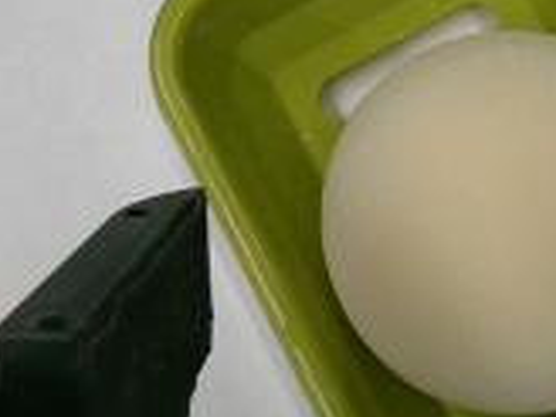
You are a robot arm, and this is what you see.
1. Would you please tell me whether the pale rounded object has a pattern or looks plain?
It looks plain and smooth, with no visible pattern.
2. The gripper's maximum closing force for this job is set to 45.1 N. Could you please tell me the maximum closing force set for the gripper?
45.1 N
3. I need to know which is nearer the camera, the green tray at (232, 28) or the ball at (513, 222).
the ball
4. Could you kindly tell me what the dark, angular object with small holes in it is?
It appears to be a finger of the gripper.
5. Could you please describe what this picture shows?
A dark gripper finger is beside a green container with a slot in it, which holds a pale, rounded object and rests on a white surface.
